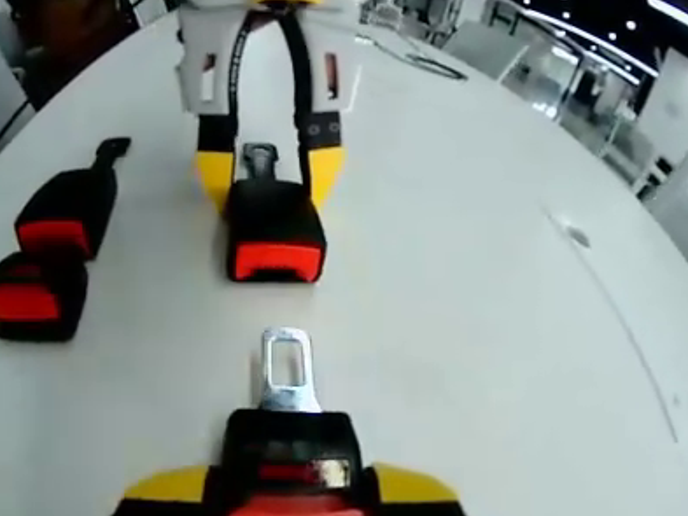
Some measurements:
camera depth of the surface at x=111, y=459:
0.11 m
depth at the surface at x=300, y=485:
0.10 m
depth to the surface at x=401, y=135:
0.41 m
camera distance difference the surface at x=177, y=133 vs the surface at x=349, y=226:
0.05 m
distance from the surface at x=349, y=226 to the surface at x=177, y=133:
0.18 m
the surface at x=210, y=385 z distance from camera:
0.14 m
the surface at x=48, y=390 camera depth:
0.11 m
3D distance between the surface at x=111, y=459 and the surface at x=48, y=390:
0.05 m
